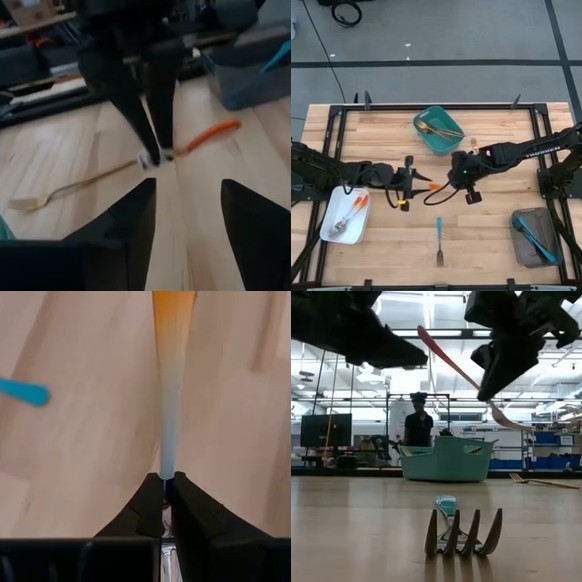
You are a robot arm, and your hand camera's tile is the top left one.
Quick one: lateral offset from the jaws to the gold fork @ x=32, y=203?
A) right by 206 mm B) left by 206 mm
B) left by 206 mm

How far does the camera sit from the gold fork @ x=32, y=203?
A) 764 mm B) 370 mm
B) 370 mm

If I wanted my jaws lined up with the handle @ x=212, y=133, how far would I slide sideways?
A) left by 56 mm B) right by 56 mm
B) right by 56 mm

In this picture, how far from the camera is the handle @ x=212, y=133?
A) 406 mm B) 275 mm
A) 406 mm

